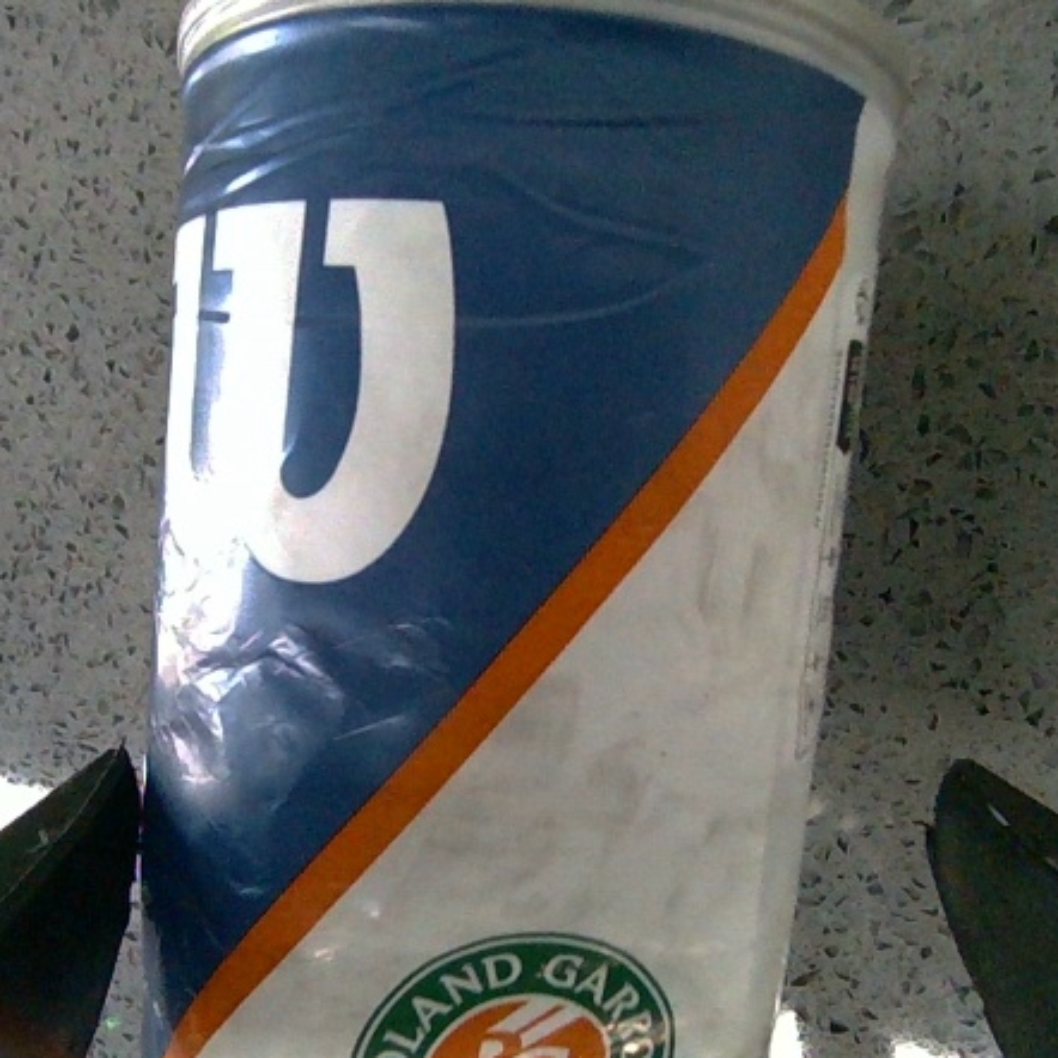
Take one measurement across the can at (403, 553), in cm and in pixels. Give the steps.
Actual size ≈ 5.9 cm
Endpoints: (161, 542), (833, 573)
Size in the image = √((833 - 161)² + (573 - 542)²) = 673 px
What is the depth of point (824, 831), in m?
0.137
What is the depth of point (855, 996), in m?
0.138
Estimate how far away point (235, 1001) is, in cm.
8.2
